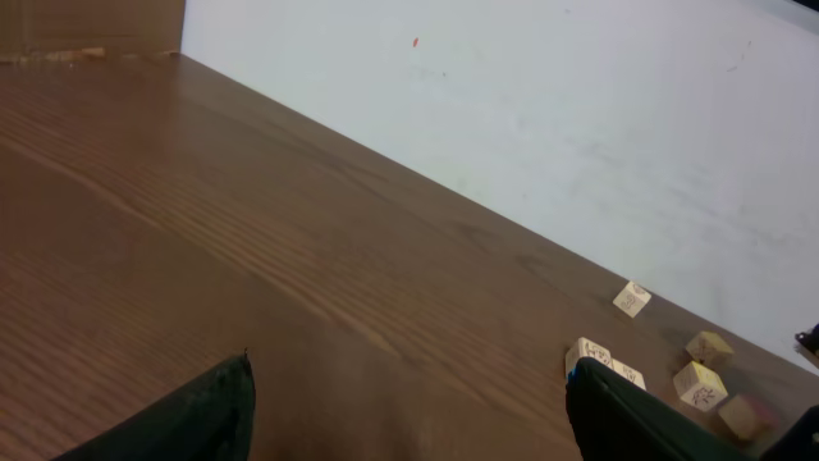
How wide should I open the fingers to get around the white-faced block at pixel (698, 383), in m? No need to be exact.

0.04 metres

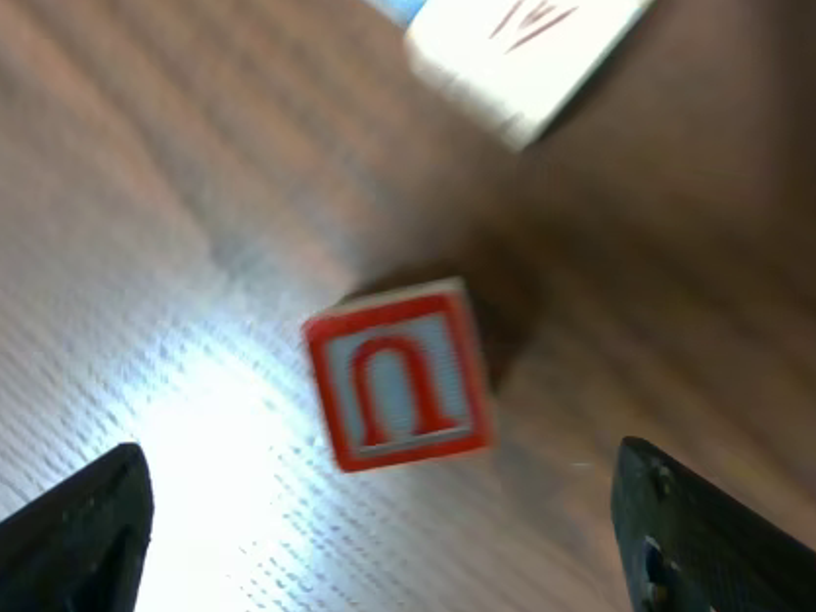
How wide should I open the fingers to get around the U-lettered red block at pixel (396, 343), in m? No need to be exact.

0.03 metres

